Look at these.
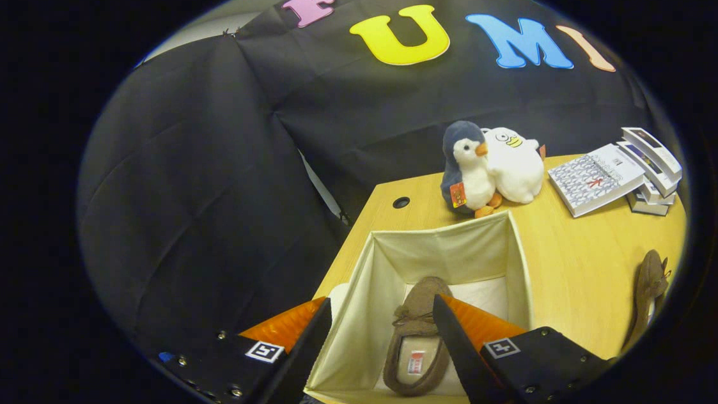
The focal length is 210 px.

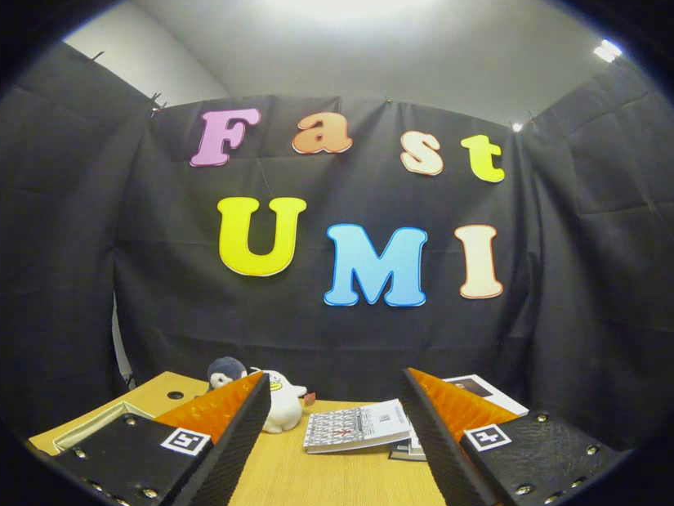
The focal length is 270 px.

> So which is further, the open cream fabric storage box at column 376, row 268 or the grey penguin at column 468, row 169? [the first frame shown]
The grey penguin
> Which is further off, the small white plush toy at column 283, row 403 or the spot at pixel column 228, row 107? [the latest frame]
The spot at pixel column 228, row 107
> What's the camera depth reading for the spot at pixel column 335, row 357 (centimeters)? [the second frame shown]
84.8 cm
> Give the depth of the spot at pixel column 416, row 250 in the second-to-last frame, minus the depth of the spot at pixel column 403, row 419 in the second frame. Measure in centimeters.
-20.2 cm
